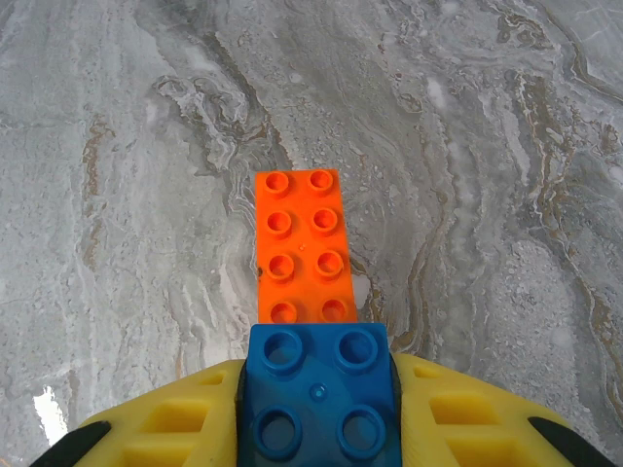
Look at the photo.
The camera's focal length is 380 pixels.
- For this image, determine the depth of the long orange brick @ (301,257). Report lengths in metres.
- approx. 0.129 metres
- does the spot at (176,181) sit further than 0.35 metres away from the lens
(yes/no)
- no
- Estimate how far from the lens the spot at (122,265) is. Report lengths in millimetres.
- approx. 235 millimetres
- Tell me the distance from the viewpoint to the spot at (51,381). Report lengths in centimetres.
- approx. 20.6 centimetres
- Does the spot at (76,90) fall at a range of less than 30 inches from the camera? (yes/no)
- yes
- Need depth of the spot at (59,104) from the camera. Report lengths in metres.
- approx. 0.285 metres
